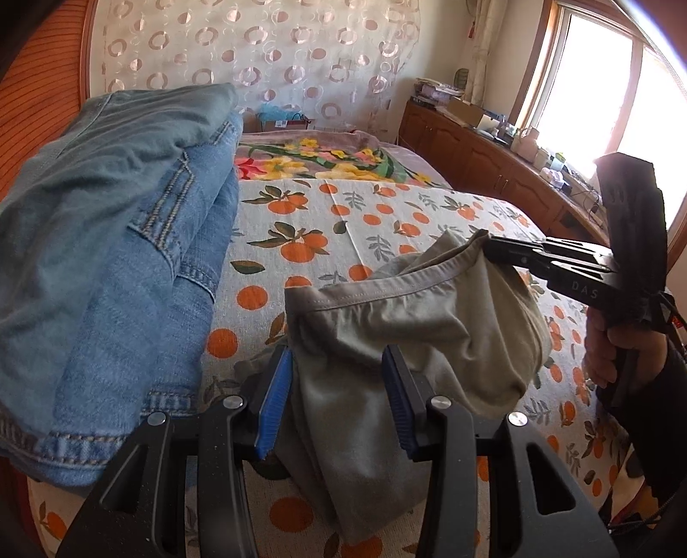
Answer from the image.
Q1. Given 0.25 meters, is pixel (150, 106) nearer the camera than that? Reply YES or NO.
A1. YES

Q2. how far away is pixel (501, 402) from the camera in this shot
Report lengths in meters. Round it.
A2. About 0.13 meters from the camera.

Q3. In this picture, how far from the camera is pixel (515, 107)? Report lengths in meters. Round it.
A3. Maybe 1.23 meters.

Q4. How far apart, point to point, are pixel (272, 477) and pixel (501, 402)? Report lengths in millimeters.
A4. Looks like 140 millimeters.

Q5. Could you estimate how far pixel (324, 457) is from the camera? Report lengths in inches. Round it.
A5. About 4 inches from the camera.

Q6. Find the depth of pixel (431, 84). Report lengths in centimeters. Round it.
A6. The camera is 149 centimeters from pixel (431, 84).

